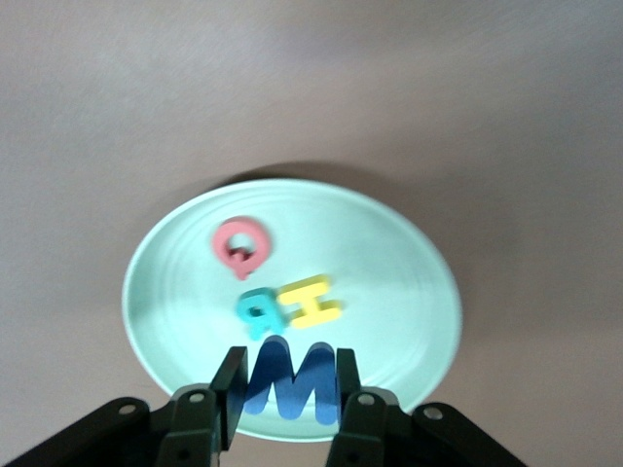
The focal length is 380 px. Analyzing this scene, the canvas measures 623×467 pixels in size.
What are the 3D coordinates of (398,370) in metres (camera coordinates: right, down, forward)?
(0.057, 0.089, 0.253)

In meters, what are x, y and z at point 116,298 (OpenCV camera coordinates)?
(-0.134, 0.041, 0.253)

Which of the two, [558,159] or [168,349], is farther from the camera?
[168,349]

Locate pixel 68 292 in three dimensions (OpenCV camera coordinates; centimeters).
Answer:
(-16.6, 3.7, 25.3)

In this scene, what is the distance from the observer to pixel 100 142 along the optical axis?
205mm

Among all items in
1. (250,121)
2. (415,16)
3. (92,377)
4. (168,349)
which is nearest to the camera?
(415,16)

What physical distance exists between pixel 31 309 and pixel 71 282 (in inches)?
1.71

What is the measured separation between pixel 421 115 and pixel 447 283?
89 millimetres

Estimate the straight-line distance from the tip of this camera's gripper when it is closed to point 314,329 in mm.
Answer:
87

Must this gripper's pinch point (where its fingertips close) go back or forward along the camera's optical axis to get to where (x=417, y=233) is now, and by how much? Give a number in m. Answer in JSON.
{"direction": "forward", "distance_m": 0.026}

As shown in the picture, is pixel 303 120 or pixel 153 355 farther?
pixel 153 355

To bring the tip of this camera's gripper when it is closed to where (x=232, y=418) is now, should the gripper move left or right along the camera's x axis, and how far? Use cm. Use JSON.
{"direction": "left", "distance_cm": 1.9}

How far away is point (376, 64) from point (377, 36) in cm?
1.2

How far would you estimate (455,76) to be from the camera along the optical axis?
181 millimetres

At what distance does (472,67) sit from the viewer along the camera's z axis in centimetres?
17.9

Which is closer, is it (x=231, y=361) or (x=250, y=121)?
(x=231, y=361)

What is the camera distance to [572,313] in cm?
24.1

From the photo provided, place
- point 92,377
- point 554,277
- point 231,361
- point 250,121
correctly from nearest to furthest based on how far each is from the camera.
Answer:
point 231,361 → point 250,121 → point 554,277 → point 92,377

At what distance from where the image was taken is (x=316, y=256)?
22.6cm

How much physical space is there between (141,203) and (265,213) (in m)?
0.074

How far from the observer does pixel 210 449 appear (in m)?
0.087

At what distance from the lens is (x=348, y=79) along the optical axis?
0.603 ft

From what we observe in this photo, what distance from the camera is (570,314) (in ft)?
0.791

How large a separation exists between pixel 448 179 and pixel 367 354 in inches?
5.05

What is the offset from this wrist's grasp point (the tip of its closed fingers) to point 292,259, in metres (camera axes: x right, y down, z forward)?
(-0.003, -0.049, 0.063)

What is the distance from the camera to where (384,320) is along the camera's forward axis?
0.243 meters

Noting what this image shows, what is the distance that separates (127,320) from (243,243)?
0.275 feet
